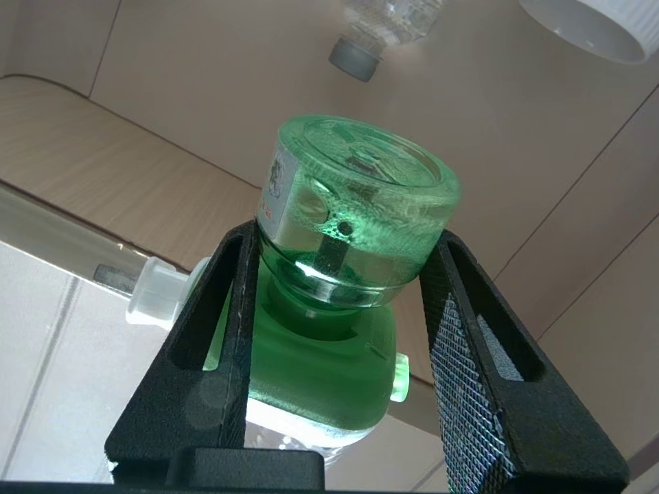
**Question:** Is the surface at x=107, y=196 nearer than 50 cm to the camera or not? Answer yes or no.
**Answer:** Yes.

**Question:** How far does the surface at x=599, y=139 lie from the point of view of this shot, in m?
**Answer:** 0.347 m.

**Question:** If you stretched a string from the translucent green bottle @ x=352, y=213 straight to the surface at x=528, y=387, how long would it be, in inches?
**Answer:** 1.8 in.

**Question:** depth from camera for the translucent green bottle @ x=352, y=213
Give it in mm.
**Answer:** 95 mm.

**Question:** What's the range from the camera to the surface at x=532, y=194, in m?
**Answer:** 0.365 m.

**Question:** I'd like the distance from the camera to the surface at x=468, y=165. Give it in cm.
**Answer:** 36.0 cm.

